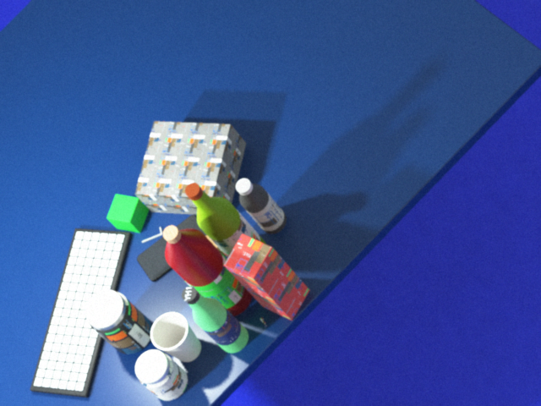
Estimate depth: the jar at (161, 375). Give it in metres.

Approximately 4.05 m

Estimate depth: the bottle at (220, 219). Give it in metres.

Approximately 4.02 m

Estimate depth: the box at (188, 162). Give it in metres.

Approximately 4.25 m

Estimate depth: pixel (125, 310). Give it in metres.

Approximately 4.11 m

